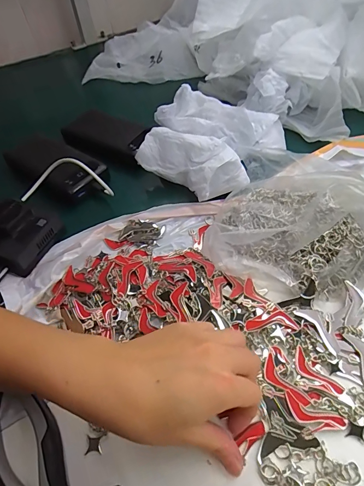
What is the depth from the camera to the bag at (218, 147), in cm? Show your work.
Opposite edges: (174, 95), (286, 148)
True span parallel to the image plane ≈ 16.6 cm
Span in the image = √((286 − 174)² + (148 − 95)²) = 124 px
Focal length ≈ 330 px
Depth = focal length × true span / span in the image = 330 × 16.6 / 124 = 44.2 cm
